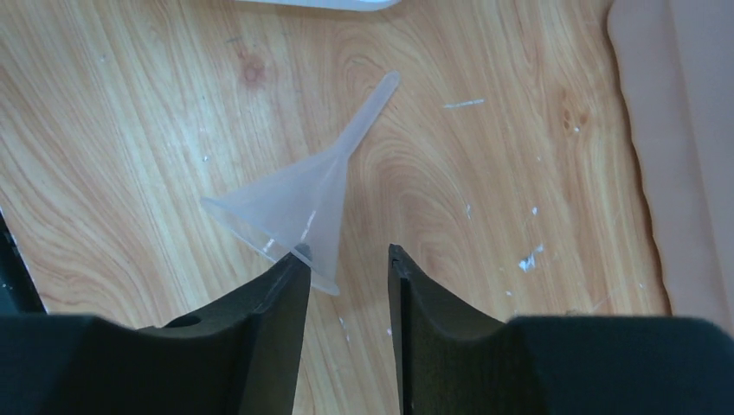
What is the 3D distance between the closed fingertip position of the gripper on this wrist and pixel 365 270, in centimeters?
4.0

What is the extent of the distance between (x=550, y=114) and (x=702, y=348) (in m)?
0.194

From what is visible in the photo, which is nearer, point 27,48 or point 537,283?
point 27,48

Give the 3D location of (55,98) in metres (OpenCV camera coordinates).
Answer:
(-0.127, -0.044, 0.152)

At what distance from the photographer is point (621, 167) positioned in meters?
0.213

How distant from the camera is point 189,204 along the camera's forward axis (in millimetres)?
166

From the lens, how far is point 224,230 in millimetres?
170

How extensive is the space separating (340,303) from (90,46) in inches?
6.19

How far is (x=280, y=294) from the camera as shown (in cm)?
9.5

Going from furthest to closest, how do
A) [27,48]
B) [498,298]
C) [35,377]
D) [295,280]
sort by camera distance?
[498,298]
[27,48]
[295,280]
[35,377]

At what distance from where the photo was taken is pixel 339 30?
174 mm

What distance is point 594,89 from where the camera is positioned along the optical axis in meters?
0.205

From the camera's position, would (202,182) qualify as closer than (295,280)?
No

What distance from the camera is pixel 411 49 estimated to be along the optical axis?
7.16 inches

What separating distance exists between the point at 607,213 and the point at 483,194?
81mm

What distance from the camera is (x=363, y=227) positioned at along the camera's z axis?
0.184 meters

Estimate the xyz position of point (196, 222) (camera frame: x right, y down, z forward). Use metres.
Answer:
(-0.076, 0.008, 0.168)

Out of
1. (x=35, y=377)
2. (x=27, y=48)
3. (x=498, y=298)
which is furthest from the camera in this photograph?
(x=498, y=298)

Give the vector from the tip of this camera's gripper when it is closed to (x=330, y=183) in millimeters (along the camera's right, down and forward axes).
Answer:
(-10, -30, 30)

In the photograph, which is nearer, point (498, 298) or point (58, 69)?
point (58, 69)

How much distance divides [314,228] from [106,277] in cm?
9.3

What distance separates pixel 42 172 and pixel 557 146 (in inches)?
9.69

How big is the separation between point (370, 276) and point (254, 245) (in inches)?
2.30

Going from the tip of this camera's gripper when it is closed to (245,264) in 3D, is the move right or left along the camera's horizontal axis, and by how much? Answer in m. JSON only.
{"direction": "left", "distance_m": 0.049}

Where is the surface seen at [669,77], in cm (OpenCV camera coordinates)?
(14.6, -6.1, 17.6)

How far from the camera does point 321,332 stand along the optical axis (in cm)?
18.4

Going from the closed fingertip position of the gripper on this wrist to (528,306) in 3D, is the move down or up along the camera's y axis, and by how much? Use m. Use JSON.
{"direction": "down", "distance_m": 0.037}
